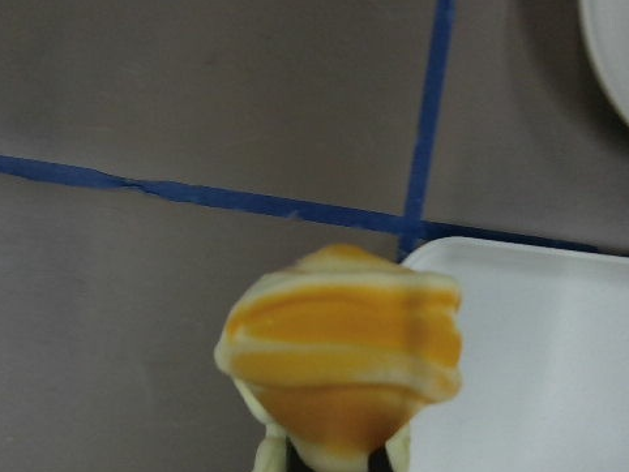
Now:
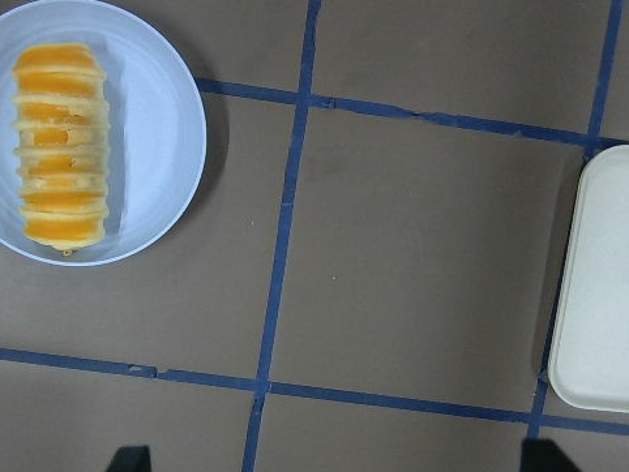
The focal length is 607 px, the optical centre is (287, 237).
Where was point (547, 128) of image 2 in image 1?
[340, 206]
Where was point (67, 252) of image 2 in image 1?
out of view
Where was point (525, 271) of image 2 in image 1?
hidden
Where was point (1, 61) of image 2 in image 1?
out of view
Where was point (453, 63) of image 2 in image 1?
[188, 103]
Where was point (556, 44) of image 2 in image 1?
[352, 77]
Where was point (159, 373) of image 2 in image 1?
out of view
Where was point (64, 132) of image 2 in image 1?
out of view
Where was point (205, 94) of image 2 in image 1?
out of view
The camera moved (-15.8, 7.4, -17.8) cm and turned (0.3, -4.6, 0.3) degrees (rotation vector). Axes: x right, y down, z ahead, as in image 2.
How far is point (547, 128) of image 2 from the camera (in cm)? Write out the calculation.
Match in image 1: (340, 206)
Lens distortion: small
Without the rotation = (340, 206) rotated by (-0.3, 4.6, -0.3) degrees = (389, 208)
Shift in x = 389 − 547 = -158 px
Pixels from centre = 389 − 287 = 102 px
Depth = (focal length × move right − pixels from centre × move ahead) ÷ shift = (607 × (-15.8) − 102 × (-17.8)) ÷ (-158) = (-9590.6 − (-1815.6)) ÷ (-158) = -7775 ÷ (-158) = 49.2 cm
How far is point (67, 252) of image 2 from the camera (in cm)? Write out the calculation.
Match in image 1: out of view, so can't triangulate
Estimated depth ≈ 47.4 cm
